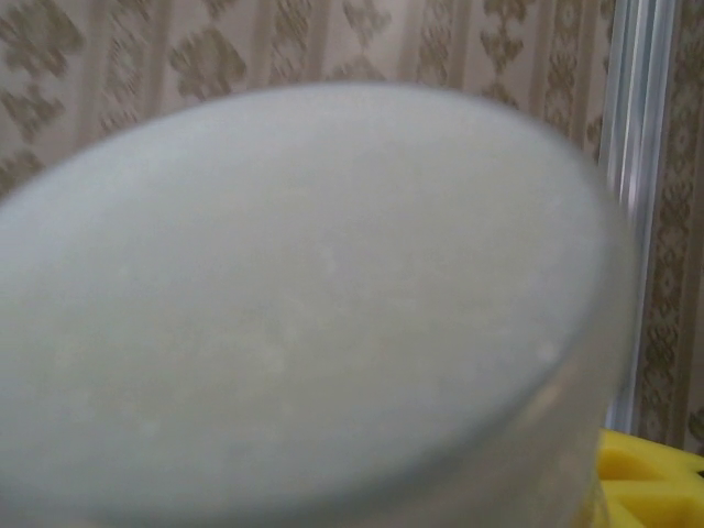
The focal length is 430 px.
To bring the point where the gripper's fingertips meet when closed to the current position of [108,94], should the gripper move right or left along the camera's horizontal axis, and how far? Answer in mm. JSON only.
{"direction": "left", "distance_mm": 221}

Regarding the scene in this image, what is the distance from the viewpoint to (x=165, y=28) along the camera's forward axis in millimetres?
385

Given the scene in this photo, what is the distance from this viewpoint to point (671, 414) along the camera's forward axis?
0.380 meters

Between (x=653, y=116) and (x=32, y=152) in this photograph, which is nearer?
(x=32, y=152)

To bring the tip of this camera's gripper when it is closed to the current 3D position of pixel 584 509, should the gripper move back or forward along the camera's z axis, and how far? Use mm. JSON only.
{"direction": "back", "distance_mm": 35}

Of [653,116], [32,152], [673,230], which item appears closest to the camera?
[32,152]

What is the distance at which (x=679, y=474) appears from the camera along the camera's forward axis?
0.061m

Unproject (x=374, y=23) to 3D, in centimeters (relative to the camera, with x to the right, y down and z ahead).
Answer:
(1.9, -23.5, 41.7)

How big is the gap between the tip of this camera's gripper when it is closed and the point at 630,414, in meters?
0.440

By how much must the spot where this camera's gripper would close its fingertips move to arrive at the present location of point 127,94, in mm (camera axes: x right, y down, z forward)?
(-206, -188, 288)

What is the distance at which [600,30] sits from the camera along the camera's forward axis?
1.499 feet

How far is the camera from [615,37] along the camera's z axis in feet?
1.489

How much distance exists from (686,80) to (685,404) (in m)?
0.299

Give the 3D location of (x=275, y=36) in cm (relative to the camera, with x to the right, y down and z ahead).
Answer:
(-7.5, -21.4, 40.2)

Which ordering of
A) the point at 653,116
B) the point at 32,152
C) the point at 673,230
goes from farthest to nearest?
the point at 653,116 > the point at 673,230 > the point at 32,152

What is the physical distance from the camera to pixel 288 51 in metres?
0.404

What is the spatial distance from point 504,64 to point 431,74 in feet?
0.263

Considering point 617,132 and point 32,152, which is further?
point 617,132

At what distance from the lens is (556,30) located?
448mm

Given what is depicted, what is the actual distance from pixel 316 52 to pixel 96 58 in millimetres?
196

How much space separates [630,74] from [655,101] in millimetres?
39

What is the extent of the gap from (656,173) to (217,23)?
0.448 metres

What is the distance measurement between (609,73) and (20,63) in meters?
0.571

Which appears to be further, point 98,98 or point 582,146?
point 582,146

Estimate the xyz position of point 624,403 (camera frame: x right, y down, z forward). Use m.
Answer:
(0.270, 0.140, 0.427)

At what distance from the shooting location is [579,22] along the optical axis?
45.3 cm

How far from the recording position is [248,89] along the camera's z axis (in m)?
0.398
